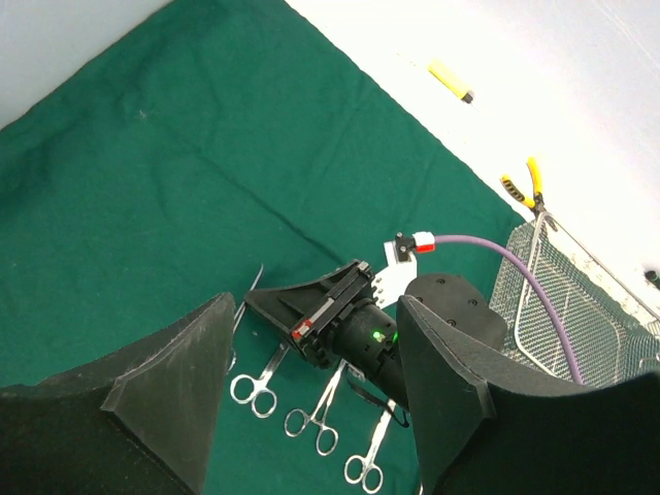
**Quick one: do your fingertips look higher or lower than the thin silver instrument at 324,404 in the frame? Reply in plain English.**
The fingertips are higher in the frame.

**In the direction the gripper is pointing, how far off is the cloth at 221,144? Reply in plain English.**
Approx. 12.7 inches.

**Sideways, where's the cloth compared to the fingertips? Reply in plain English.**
Around 4.9 inches to the left.

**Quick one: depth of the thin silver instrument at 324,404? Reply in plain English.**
17.7 inches from the camera.

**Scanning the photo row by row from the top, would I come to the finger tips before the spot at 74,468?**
Yes.

